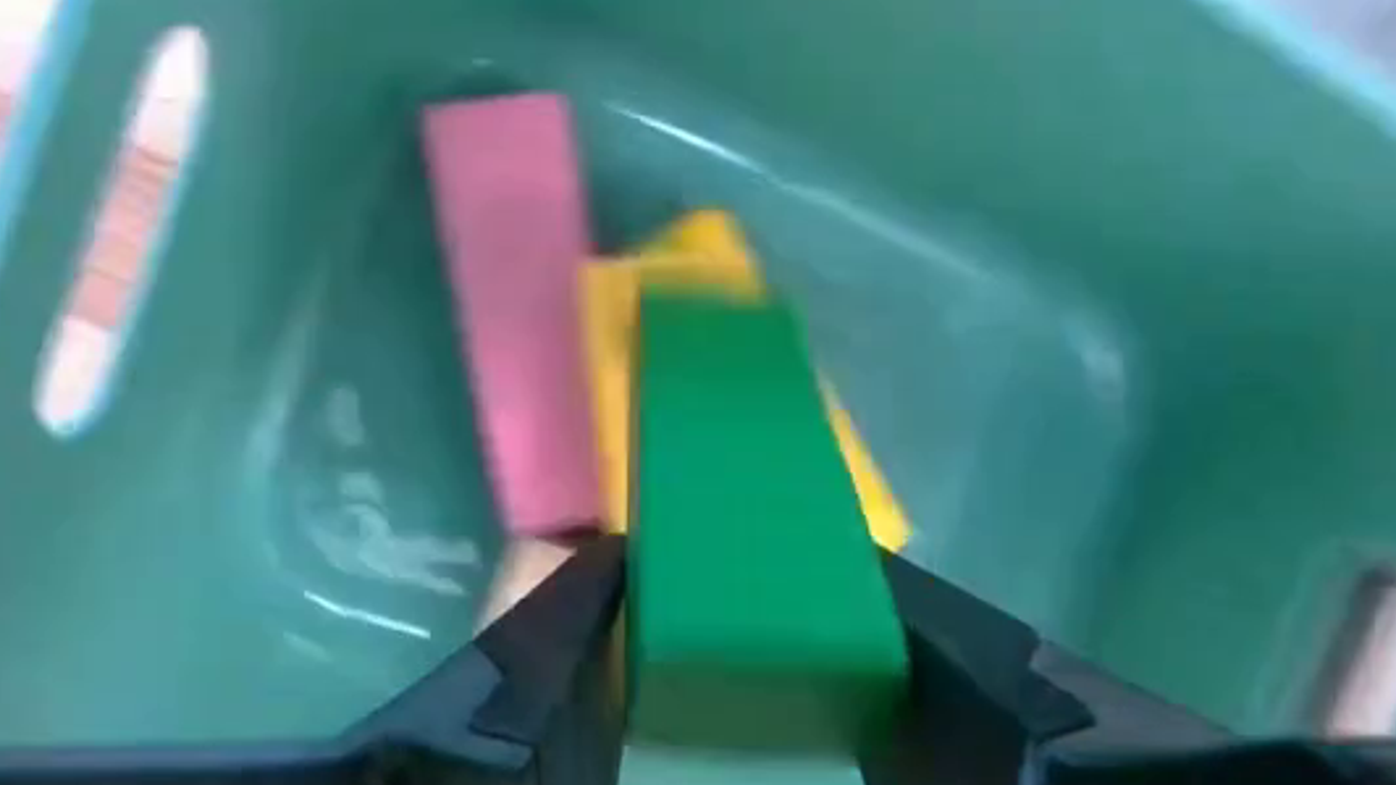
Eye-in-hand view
In this picture, how far from the camera is the yellow block located at <696, 258> in meters? 0.149 m.
I'm curious how wide the green block located at <764, 628> is. I need it in meters. 0.024 m.
